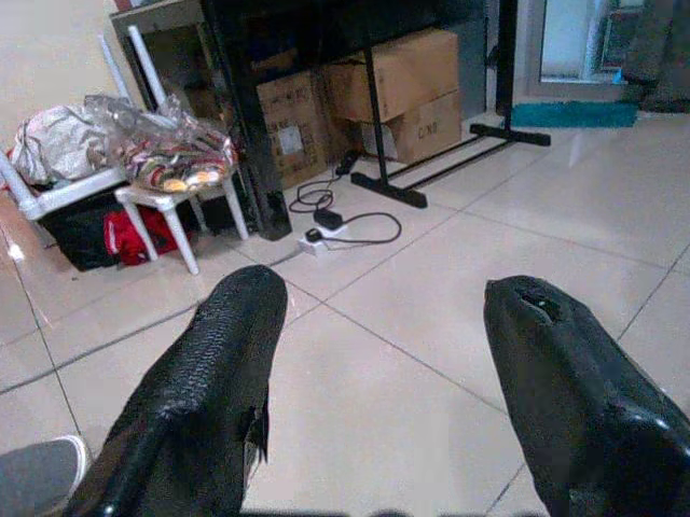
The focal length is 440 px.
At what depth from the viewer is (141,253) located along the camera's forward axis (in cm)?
132.8

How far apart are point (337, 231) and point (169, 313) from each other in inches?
19.45

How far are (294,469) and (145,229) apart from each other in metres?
0.89

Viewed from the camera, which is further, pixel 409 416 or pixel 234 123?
pixel 234 123

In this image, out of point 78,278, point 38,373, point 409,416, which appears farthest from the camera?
point 78,278

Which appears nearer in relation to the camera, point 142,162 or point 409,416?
point 409,416

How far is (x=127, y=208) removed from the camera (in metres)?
1.24

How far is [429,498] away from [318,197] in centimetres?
107.9

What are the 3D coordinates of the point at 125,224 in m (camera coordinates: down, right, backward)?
(-0.095, -0.672, -1.295)

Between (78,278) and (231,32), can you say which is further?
(78,278)

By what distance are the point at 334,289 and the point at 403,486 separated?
0.51 meters

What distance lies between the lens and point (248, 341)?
0.07m

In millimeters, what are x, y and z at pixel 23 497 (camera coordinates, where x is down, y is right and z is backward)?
(383, -525, -696)

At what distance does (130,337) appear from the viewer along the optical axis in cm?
105.2

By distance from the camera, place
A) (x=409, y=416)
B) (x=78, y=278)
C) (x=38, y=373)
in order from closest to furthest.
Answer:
(x=409, y=416)
(x=38, y=373)
(x=78, y=278)

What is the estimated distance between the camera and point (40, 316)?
47.39 inches

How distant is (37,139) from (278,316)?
4.975 ft

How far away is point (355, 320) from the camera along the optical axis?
97.8 cm

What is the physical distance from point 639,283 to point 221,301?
1.06 meters

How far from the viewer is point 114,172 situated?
1308 millimetres

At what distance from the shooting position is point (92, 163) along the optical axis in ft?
4.31

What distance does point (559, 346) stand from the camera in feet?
0.23

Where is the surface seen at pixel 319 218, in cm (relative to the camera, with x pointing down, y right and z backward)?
(-11.2, -9.5, -127.7)
